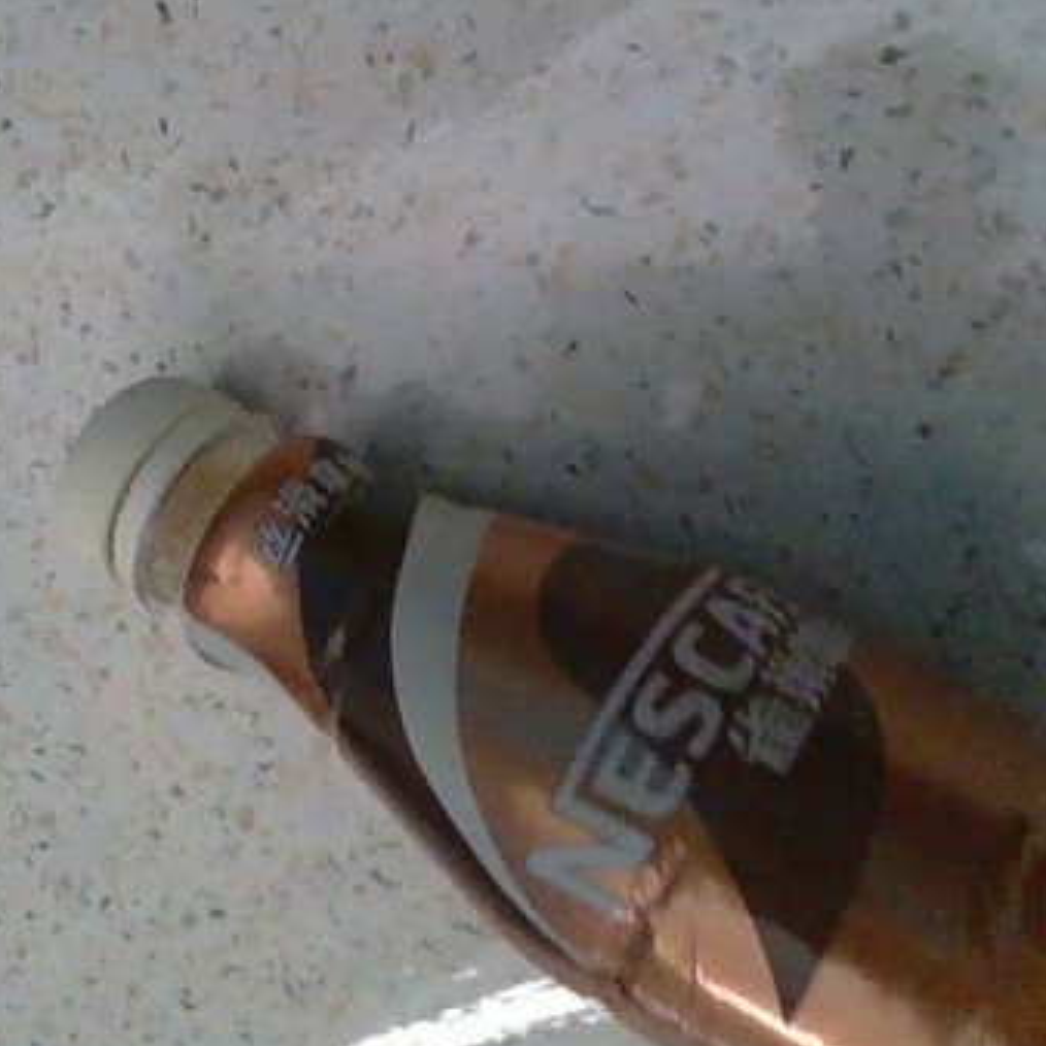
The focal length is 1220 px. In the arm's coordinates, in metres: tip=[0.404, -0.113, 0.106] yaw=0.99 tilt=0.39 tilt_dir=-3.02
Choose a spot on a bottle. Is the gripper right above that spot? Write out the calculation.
Bottle: at (812, 861)
Where the gripper would land: (665, 591)
Error right in the picture ≈ 0.019 m
Error up in the picture ≈ -0.022 m
Picture right, in the arm's axes = (cos(yaw), sin(yaw)) = (cos(0.99), sin(0.99)) = (0.549, 0.836)
Picture up, in the arm's axes = (-sin(yaw), cos(yaw)) = (-0.836, 0.549)
Move = error right × picture right + error up × picture up = 0.019 × (0.549, 0.836) + (-0.022) × (-0.836, 0.549) = (0.029, 0.004) m
Target = tip + move = (0.404, -0.113) + (0.029, 0.004) = (0.433, -0.109) m
Distance to move = √(0.029² + 0.004²) = 0.029 m
Lined up (within 0.02 m)? 0.029 ≥ 0.02, so no
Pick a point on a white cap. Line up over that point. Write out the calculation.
White cap: at (137, 444)
Where the gripper would land: (665, 591)
Error right in the picture ≈ -0.078 m
Error up in the picture ≈ 0.012 m
Picture right, in the arm's axes = (cos(yaw), sin(yaw)) = (cos(0.99), sin(0.99)) = (0.549, 0.836)
Picture up, in the arm's axes = (-sin(yaw), cos(yaw)) = (-0.836, 0.549)
Move = error right × picture right + error up × picture up = -0.078 × (0.549, 0.836) + 0.012 × (-0.836, 0.549) = (-0.053, -0.059) m
Target = tip + move = (0.404, -0.113) + (-0.053, -0.059) = (0.351, -0.172) m
Distance to move = √((-0.053)² + (-0.059)²) = 0.079 m
Lined up already (within 0.02 m)? 0.079 ≥ 0.02, so no
